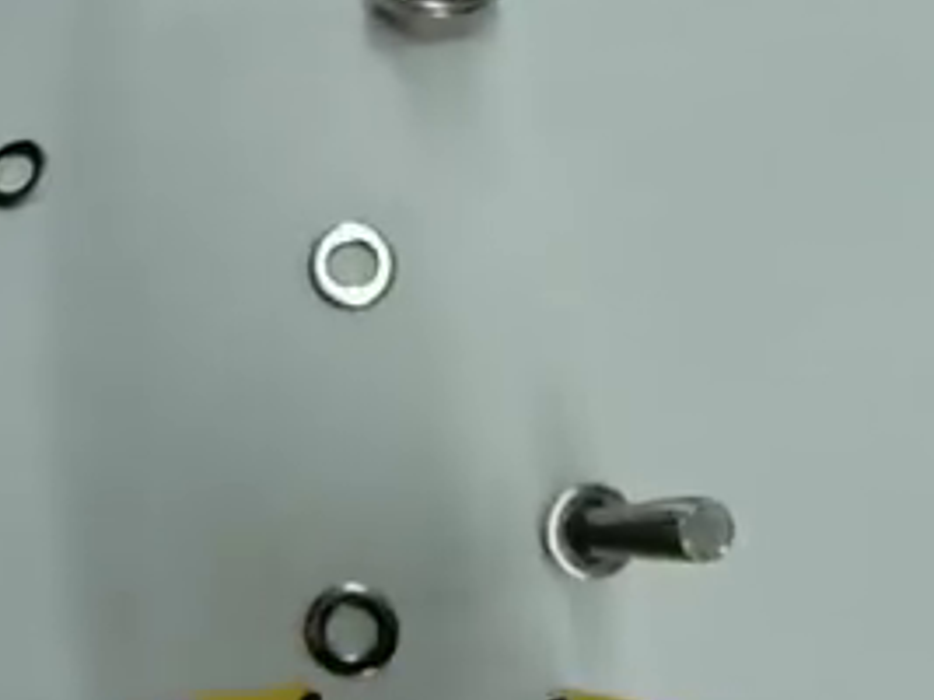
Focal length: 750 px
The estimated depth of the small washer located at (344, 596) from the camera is one hundred forty-five millimetres.
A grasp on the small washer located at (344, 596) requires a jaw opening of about eighteen millimetres.
